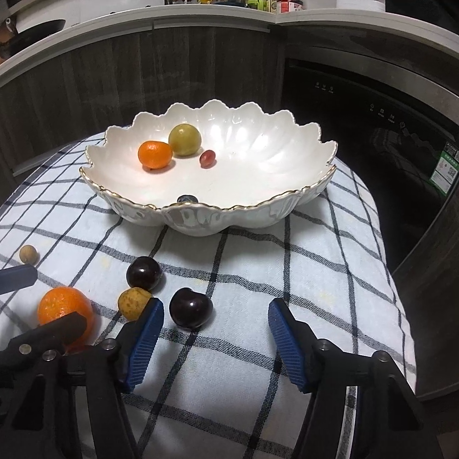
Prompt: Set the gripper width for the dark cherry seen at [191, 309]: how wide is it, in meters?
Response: Maybe 0.028 m.

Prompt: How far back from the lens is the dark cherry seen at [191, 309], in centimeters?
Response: Maybe 13.2 cm.

